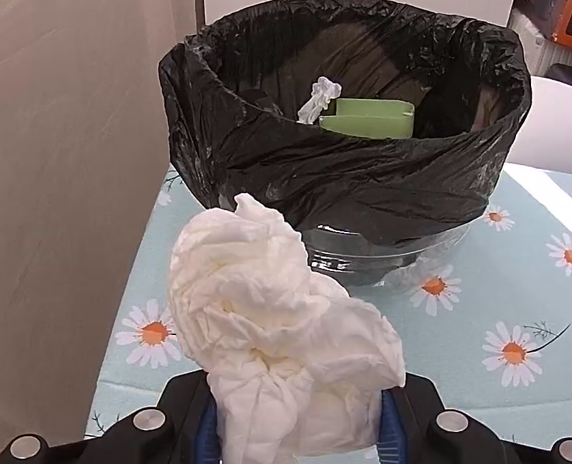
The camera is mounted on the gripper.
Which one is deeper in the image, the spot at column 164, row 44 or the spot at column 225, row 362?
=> the spot at column 164, row 44
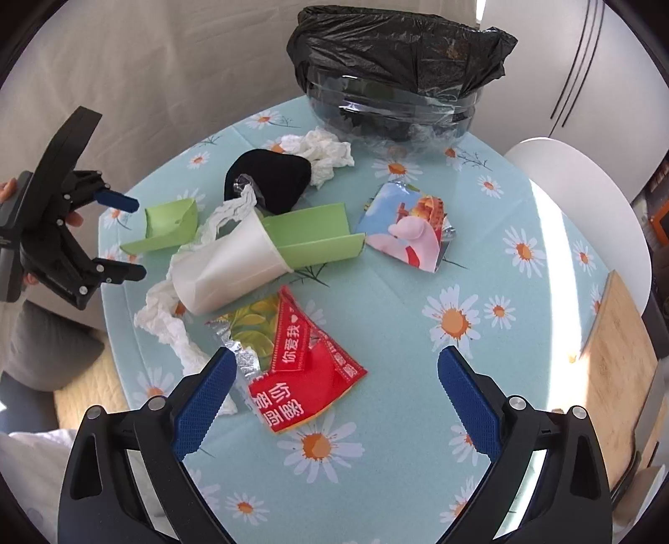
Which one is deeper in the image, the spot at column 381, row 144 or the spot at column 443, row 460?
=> the spot at column 381, row 144
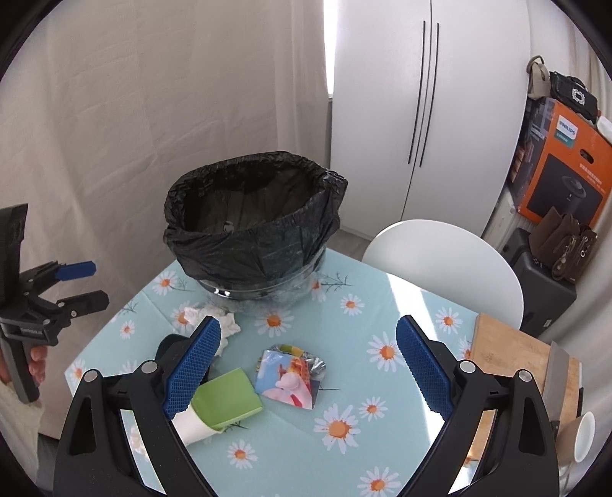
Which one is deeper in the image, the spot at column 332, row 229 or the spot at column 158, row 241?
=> the spot at column 158, row 241
